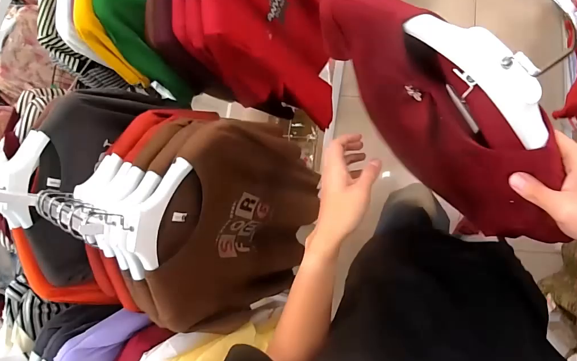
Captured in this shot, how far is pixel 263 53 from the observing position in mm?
774

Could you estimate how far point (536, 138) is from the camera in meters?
0.238

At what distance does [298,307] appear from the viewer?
1.389 feet

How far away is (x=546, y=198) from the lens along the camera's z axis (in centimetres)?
25.3

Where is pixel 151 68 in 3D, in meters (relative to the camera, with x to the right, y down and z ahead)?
(-0.335, -0.244, 0.754)

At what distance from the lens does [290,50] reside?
891mm

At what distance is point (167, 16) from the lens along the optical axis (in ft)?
2.177

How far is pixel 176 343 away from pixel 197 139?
43.9 centimetres

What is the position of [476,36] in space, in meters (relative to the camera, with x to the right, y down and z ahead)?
(0.132, -0.105, 0.213)

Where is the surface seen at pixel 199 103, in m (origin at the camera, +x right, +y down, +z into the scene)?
(-0.485, -0.387, 1.805)

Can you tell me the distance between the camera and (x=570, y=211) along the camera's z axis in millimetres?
237

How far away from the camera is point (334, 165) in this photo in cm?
45.3

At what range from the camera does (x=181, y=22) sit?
2.103 feet
